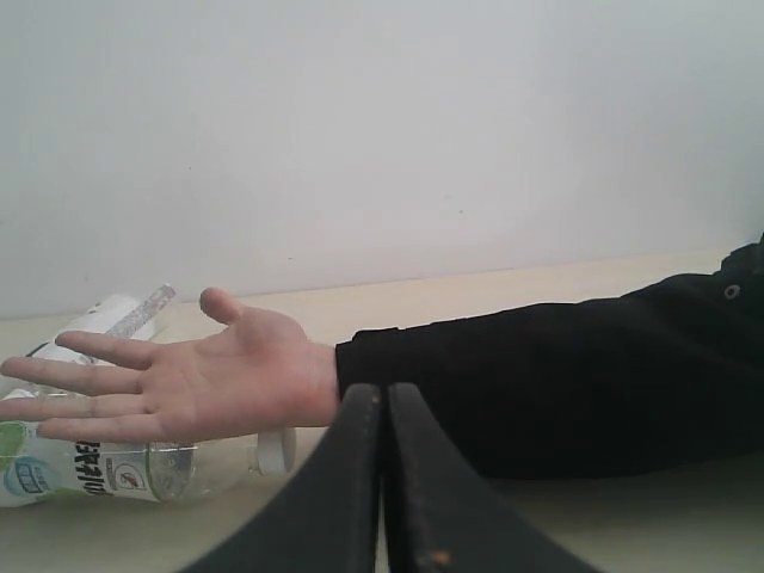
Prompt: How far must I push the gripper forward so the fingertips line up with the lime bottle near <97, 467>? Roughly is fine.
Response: Approximately 21 centimeters.

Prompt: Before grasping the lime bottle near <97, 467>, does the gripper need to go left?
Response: yes

